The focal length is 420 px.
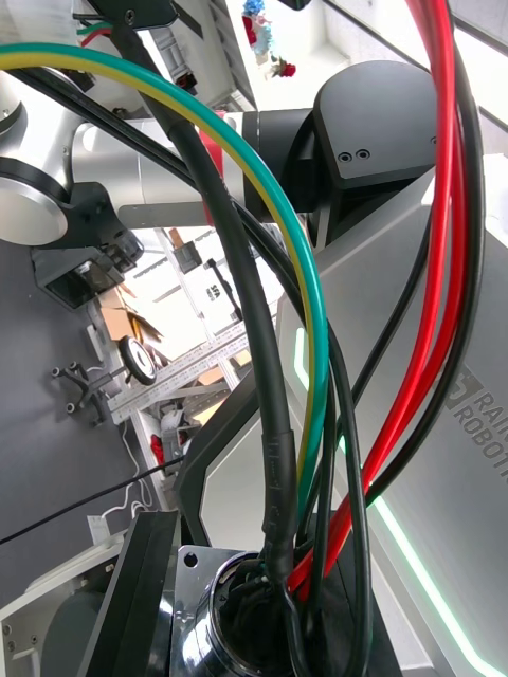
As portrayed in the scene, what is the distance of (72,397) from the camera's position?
88.90 inches

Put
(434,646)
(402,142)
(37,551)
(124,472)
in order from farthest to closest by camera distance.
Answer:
(124,472), (37,551), (402,142), (434,646)

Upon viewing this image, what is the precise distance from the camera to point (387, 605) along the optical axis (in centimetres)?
16.9

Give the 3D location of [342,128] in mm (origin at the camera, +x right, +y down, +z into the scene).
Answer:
(63, -143, 283)

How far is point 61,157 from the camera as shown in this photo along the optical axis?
1.037ft

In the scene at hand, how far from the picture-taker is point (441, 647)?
154mm

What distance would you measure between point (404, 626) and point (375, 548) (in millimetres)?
29

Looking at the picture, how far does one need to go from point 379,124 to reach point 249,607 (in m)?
0.297

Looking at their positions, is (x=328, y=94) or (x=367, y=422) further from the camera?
(x=328, y=94)

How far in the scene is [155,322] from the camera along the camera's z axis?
299.1 centimetres

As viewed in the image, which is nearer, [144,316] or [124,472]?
[124,472]

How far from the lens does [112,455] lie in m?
2.313

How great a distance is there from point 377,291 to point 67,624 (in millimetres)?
326

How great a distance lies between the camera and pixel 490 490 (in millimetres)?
156

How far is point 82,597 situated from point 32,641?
3.44 inches

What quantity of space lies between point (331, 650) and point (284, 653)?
1.2 centimetres

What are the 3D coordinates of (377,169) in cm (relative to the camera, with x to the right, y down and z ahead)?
(8.3, -11.0, 27.0)

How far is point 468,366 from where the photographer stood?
0.567ft

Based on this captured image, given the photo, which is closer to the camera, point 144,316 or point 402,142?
point 402,142

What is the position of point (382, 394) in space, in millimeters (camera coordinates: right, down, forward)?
(61, 26, 192)

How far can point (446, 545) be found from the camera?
0.524 ft

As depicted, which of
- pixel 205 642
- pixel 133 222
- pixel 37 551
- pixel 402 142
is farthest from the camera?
pixel 37 551

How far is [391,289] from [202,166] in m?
0.140
